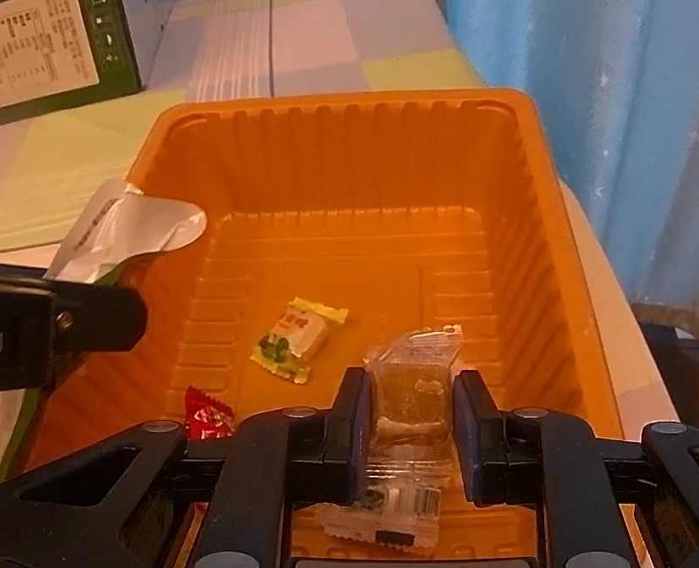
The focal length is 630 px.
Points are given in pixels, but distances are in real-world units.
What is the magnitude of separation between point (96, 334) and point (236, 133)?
0.755 ft

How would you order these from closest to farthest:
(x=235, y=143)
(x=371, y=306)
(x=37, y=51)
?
(x=371, y=306)
(x=235, y=143)
(x=37, y=51)

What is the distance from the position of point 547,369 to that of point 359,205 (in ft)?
0.571

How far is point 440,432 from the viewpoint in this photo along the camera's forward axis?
133mm

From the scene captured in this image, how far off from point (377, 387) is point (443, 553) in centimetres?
12.7

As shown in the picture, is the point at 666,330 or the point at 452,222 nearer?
the point at 452,222

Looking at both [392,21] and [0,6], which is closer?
[0,6]

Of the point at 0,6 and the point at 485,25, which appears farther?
the point at 485,25

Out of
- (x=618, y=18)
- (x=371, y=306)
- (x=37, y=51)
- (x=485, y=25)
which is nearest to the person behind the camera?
(x=371, y=306)

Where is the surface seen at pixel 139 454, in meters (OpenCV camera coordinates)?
(-0.030, 0.024, 0.084)

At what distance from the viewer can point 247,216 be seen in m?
0.379

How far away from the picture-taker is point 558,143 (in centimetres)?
85.4

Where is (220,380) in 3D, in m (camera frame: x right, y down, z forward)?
(-0.062, 0.047, 0.299)

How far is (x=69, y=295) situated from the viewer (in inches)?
5.37

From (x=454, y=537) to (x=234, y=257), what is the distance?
197 mm

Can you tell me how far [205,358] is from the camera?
30.9 cm

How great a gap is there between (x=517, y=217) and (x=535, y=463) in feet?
0.708

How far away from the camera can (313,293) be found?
333 mm

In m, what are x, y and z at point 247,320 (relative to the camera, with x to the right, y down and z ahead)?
(-0.053, 0.019, 0.325)

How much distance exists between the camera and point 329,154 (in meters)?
0.356

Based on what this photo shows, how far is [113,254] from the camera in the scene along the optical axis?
184 millimetres

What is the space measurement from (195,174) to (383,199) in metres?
0.112

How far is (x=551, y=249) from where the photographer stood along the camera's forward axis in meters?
0.249
